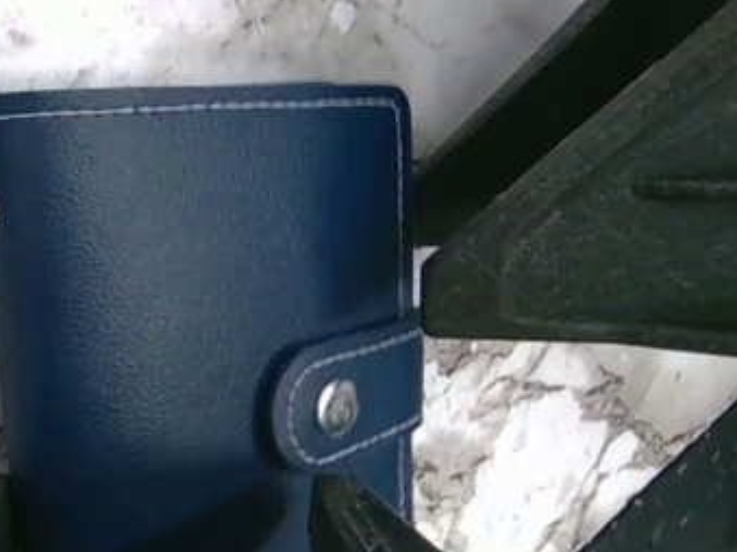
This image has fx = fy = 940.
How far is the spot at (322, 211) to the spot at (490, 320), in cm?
Around 3.1 centimeters.
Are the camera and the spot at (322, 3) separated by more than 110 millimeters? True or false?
True.
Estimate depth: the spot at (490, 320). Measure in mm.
Around 151 millimeters.
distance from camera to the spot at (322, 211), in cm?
Around 15.4 centimeters.
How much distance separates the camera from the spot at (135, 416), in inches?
Around 5.2 inches.
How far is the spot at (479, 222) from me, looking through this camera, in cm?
Around 14.7 centimeters.
